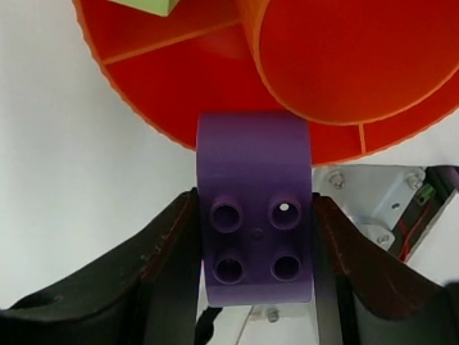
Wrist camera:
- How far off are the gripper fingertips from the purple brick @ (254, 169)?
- 1.7 cm.
